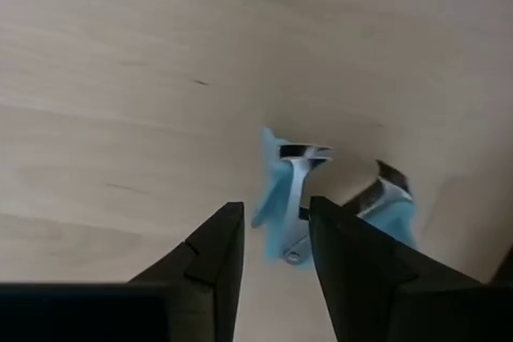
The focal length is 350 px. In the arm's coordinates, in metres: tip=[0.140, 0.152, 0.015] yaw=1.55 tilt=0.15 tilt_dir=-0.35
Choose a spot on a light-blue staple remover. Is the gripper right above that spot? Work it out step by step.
Light-blue staple remover: pixel (285, 198)
Spot straight below the gripper: (274, 205)
Error right in the image ≈ 0.003 m
Error up in the image ≈ 0.004 m
Image right, in the arm's axes = (cos(yaw), sin(yaw)) = (cos(1.55), sin(1.55)) = (0.021, 1.000)
Image up, in the arm's axes = (-sin(yaw), cos(yaw)) = (-1.000, 0.021)
Move = error right × image right + error up × image up = 0.003 × (0.021, 1.000) + 0.004 × (-1.000, 0.021) = (-0.004, 0.003) m
Target = tip + move = (0.140, 0.152) + (-0.004, 0.003) = (0.136, 0.155) m
Length of the move = √((-0.004)² + 0.003²) = 0.005 m
Lined up (within 0.02 m)? 0.005 < 0.02, so yes
